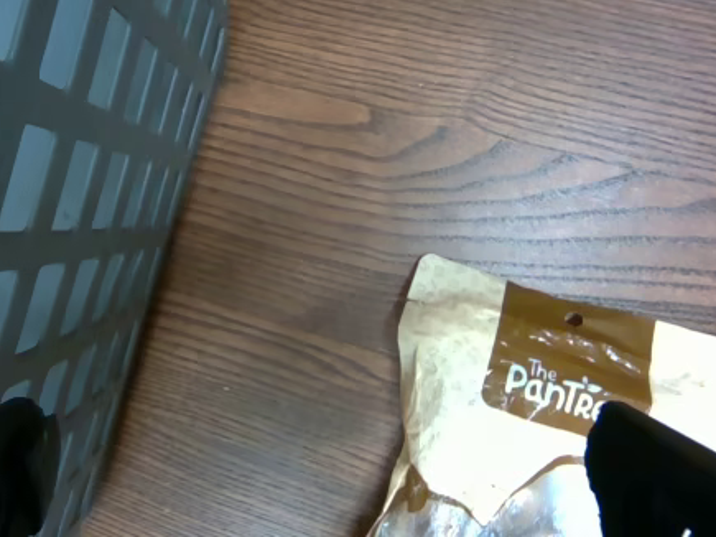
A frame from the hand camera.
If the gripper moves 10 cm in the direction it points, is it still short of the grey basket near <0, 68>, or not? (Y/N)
N
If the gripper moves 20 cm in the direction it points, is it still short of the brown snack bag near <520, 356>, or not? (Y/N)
N
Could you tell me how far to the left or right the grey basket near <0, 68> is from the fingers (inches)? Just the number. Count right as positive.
-2.5
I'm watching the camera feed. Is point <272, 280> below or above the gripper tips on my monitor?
above
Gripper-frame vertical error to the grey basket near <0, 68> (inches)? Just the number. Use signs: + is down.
-2.2
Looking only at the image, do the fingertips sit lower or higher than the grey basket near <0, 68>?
lower
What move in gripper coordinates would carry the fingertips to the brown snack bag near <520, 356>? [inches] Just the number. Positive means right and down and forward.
[+3.9, +3.2, +4.9]
